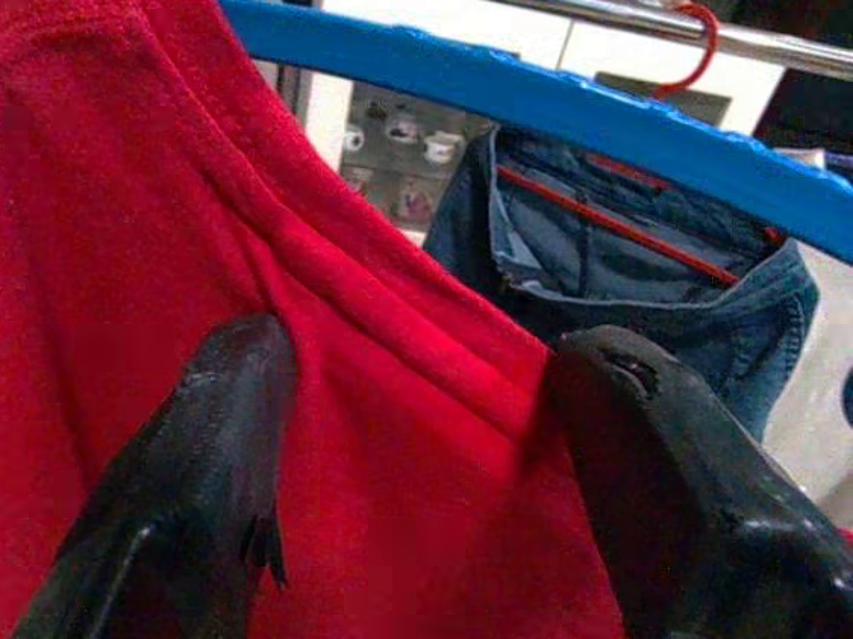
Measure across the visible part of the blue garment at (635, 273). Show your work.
Actual size: about 34.1 cm
Edges: (449, 188), (800, 349)
Size in the image = sqrt((800 - 449)^2 + (349 - 188)^2) = 386 px
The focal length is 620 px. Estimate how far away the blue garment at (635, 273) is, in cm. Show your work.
Depth = focal length * actual size / size in the image = 620 * 34.1 / 386 = 54.8 cm
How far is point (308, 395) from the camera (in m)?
0.099
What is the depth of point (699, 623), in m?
0.061
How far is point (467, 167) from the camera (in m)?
0.632
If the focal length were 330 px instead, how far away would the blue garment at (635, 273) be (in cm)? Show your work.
Depth = focal length * actual size / size in the image = 330 * 34.1 / 386 = 29.2 cm
